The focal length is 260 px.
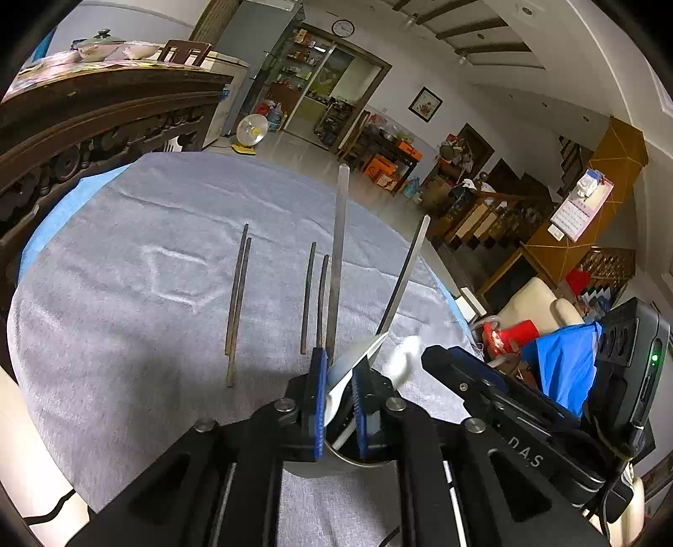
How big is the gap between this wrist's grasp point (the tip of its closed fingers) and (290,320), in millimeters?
200

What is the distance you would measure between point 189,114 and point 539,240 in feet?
8.328

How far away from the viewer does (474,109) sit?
3.539 metres

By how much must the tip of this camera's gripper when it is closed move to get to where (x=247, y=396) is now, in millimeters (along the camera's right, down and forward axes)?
(-86, 69, 94)

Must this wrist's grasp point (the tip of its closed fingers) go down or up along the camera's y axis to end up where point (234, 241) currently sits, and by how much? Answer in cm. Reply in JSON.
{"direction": "up", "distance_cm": 10.6}

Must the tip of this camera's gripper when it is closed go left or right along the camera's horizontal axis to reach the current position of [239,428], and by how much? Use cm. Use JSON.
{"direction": "left", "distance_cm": 3.1}

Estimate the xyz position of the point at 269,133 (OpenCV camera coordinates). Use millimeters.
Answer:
(-1009, -2369, 3330)

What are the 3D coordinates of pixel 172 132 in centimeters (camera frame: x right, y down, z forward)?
(-45.9, -43.7, 51.6)

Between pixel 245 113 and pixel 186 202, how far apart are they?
3.029 meters

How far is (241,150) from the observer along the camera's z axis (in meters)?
2.254

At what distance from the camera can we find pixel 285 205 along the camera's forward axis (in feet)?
1.737

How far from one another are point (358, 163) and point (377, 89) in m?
1.462

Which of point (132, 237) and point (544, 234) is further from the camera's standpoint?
point (544, 234)

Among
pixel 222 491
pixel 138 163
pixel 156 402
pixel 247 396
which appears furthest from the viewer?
pixel 138 163

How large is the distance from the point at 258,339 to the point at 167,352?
0.344 ft

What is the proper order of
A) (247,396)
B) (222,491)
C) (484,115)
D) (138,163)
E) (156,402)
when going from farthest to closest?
(484,115) → (138,163) → (247,396) → (156,402) → (222,491)

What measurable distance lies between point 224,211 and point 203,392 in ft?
1.043

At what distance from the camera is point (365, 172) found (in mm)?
4117

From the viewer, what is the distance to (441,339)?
479mm

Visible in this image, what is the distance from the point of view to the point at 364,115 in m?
3.715

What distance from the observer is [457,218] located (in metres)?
3.066

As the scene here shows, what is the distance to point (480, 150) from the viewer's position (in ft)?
13.586

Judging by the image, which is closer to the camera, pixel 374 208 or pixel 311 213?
pixel 311 213

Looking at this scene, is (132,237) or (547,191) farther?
(547,191)

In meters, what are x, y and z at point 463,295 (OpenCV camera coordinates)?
(1.079, 0.053, 2.010)

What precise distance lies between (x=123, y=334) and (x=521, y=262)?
278.5 centimetres

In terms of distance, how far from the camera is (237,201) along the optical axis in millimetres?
446
